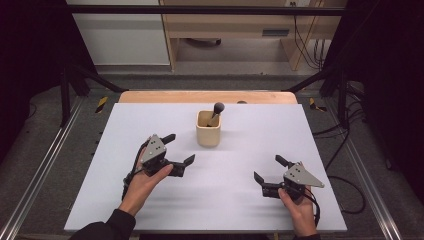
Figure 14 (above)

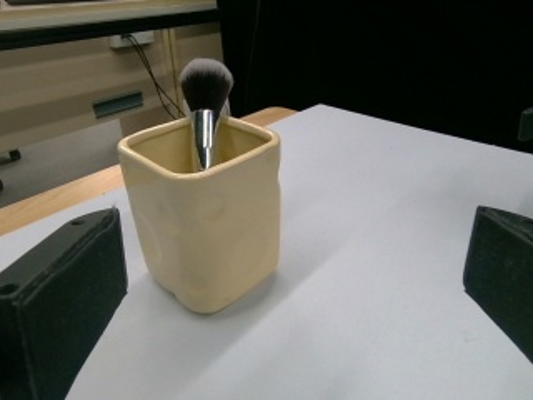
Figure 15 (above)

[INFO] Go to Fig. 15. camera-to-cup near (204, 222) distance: 196 millimeters
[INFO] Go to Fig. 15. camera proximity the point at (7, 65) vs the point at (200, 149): the point at (200, 149)
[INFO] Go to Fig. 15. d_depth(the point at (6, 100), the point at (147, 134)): 921 millimeters
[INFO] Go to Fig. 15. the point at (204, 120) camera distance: 240 millimeters
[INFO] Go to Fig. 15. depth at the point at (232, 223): 210 millimeters
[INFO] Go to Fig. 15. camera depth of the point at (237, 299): 249 millimeters
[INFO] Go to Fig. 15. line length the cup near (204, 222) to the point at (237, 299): 79 millimeters
